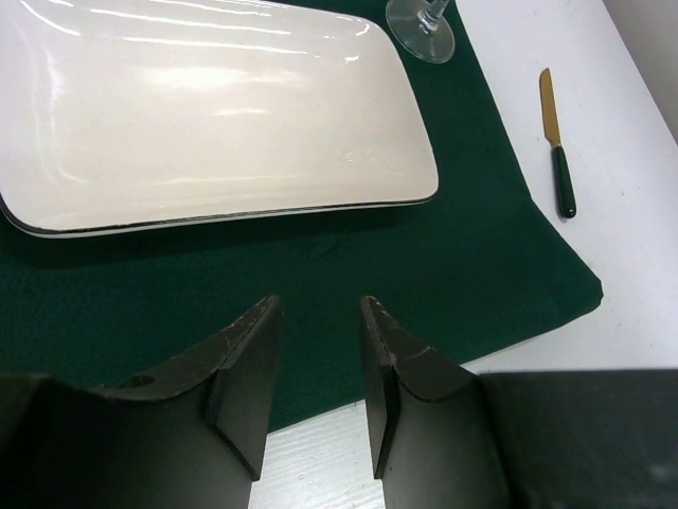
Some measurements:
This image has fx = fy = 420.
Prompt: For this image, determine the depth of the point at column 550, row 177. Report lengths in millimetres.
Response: 401 millimetres

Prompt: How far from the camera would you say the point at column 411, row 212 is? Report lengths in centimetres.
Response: 30.3 centimetres

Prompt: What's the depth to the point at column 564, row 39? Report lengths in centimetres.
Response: 51.6 centimetres

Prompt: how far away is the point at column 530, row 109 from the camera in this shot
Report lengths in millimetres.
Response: 427 millimetres

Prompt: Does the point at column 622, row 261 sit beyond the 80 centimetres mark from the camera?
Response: No

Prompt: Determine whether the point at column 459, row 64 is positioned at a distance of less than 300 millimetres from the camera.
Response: No

